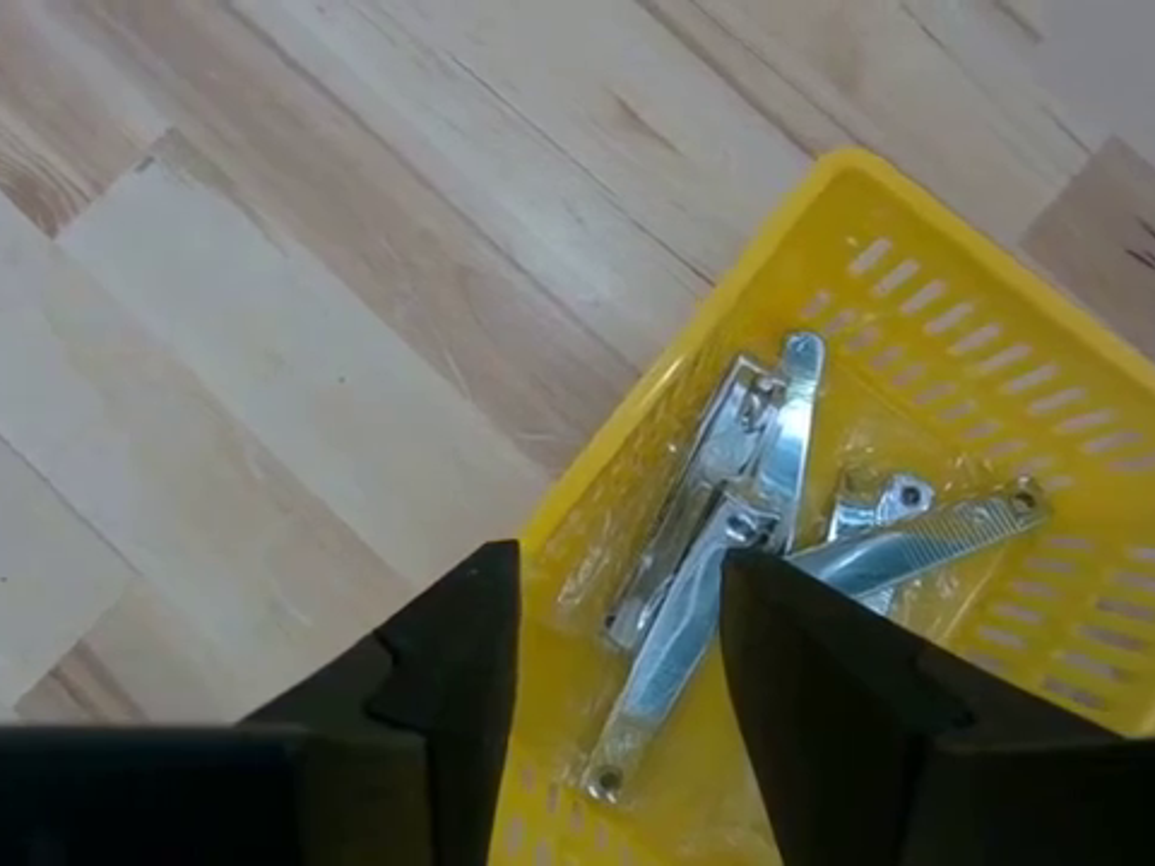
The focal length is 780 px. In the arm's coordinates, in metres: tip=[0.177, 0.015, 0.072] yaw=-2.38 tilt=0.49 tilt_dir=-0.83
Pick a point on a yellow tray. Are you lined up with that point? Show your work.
Yellow tray: pixel (1100, 614)
Where the gripper would land: (586, 557)
Gap right in the picture: about 0.108 m
Gap up in the picture: about -0.012 m
Picture right, in the arm's axes = (cos(yaw), sin(yaw)) = (cos(-2.38), sin(-2.38)) = (-0.724, -0.690)
Picture up, in the arm's axes = (-sin(yaw), cos(yaw)) = (0.690, -0.724)
Move = gap right * picture right + gap up * picture up = 0.108 * (-0.724, -0.690) + (-0.012) * (0.690, -0.724) = (-0.086, -0.066) m
New position = tip + move = (0.177, 0.015) + (-0.086, -0.066) = (0.091, -0.051) m
Length of the move = sqrt((-0.086)^2 + (-0.066)^2) = 0.108 m
Lined up (within 0.02 m)? 0.108 >= 0.02, so no
